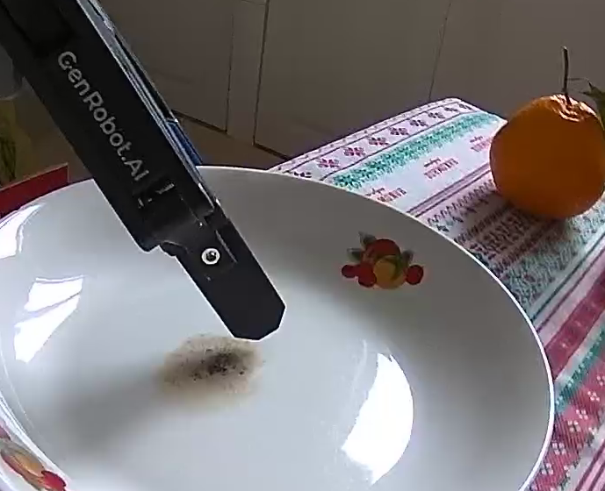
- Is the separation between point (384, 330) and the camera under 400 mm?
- Yes
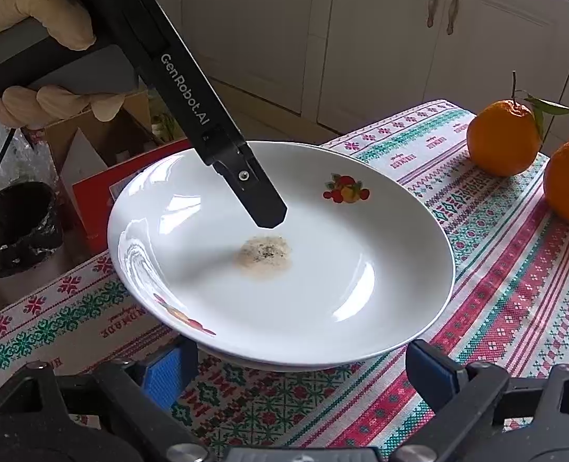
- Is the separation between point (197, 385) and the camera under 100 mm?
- No
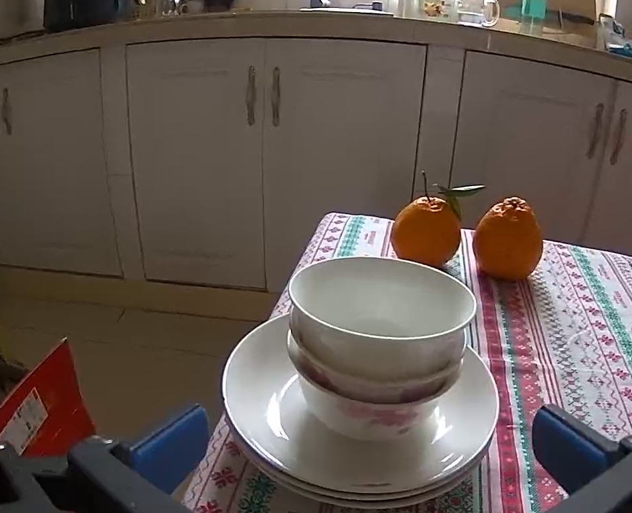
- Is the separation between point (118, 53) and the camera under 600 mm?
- No
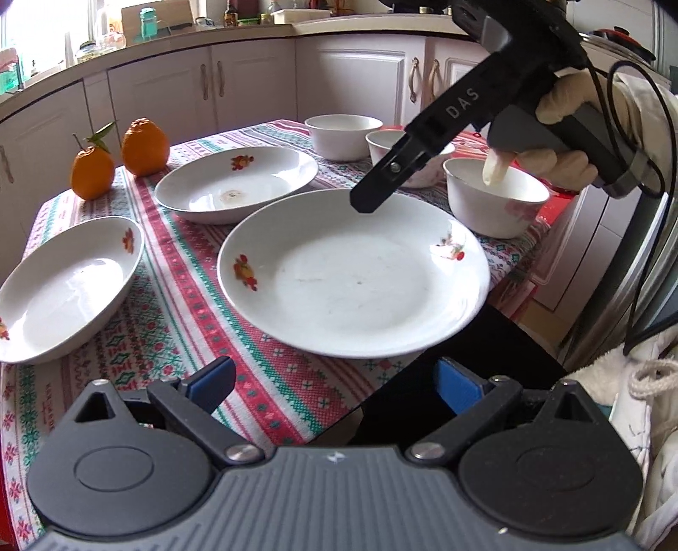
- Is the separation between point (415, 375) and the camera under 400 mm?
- Yes
